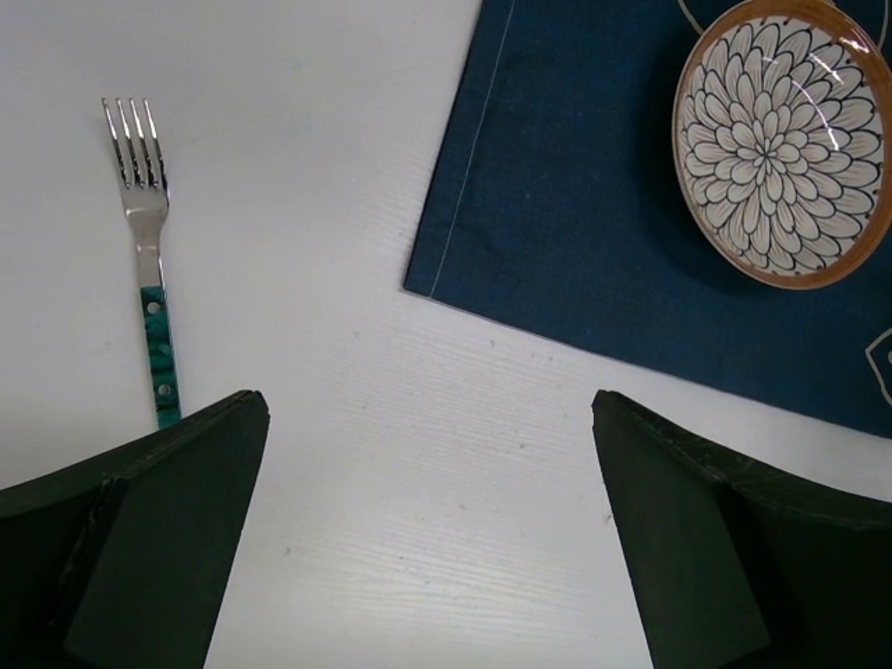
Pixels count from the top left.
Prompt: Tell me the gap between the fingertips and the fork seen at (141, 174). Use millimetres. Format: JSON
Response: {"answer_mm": 250}

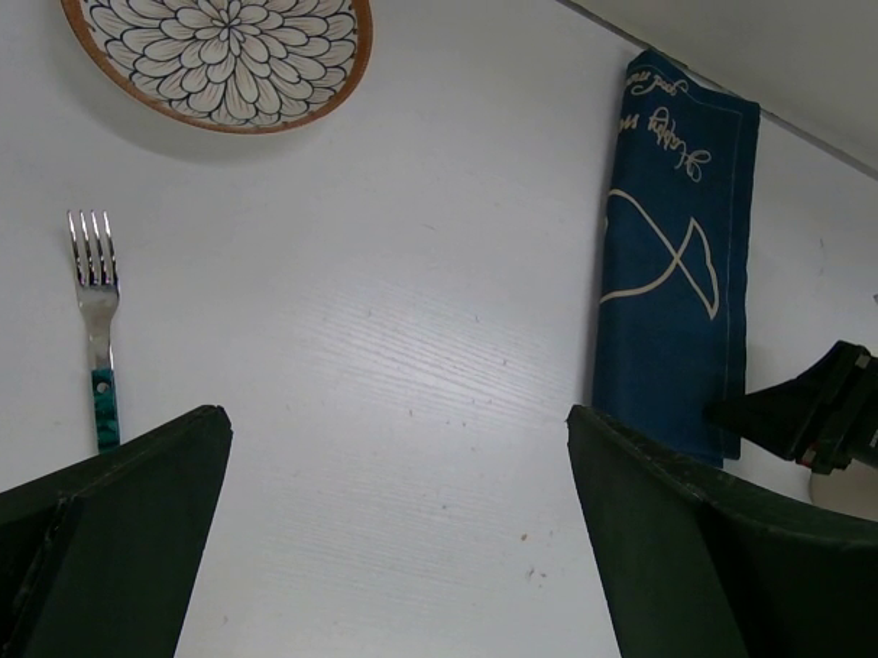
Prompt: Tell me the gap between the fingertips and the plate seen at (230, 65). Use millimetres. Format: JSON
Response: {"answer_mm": 366}

